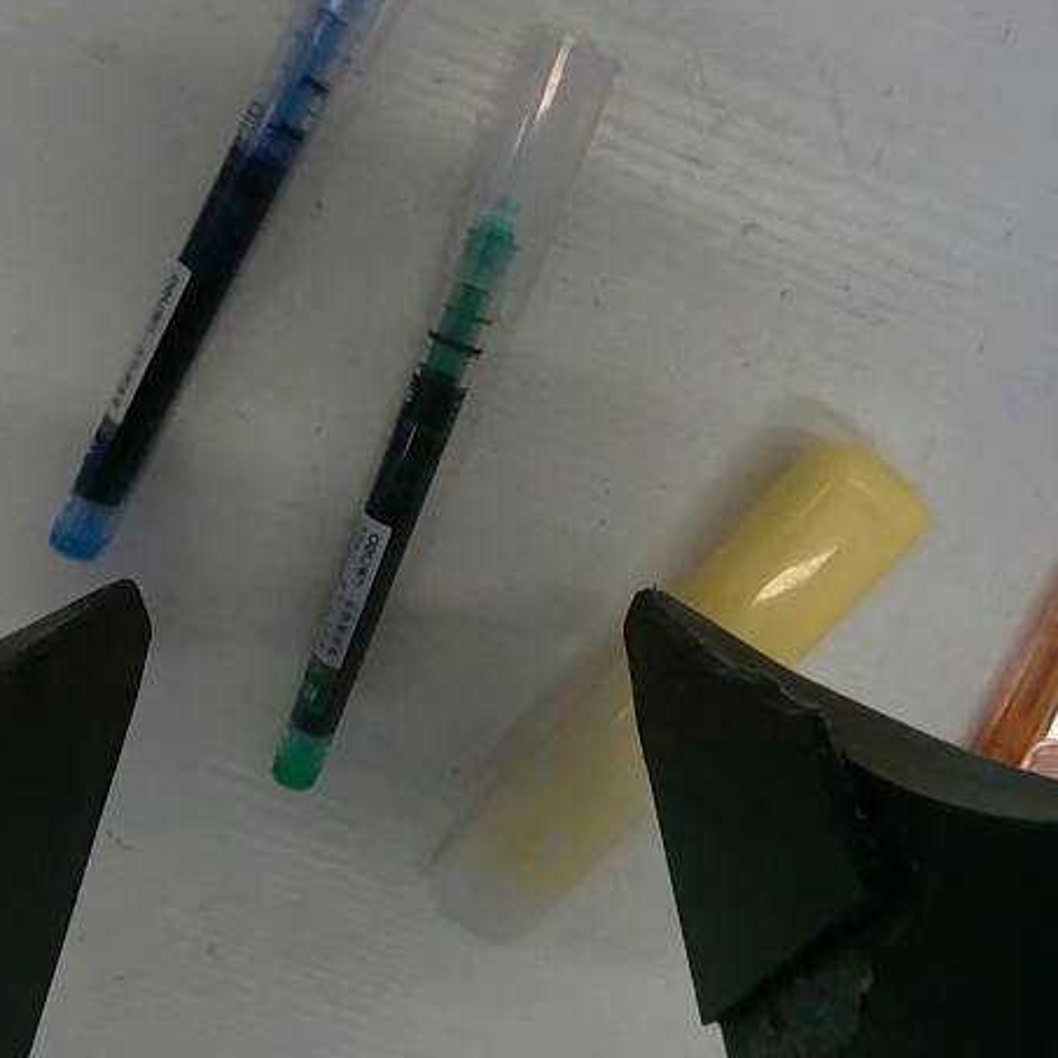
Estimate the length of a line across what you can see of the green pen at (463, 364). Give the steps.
True span ≈ 14.0 cm
Endpoints: (316, 778), (580, 39)
Apparent span = √((580 − 316)² + (778 − 39)²) = 785 px
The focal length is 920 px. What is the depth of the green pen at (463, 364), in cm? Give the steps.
Depth = focal length × true span / apparent span = 920 × 14.0 / 785 = 16.4 cm
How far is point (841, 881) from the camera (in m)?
0.078
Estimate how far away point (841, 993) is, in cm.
7.9
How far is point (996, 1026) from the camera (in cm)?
6.3
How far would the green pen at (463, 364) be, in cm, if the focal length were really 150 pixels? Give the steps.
Depth = focal length × true span / apparent span = 150 × 14.0 / 785 = 2.7 cm
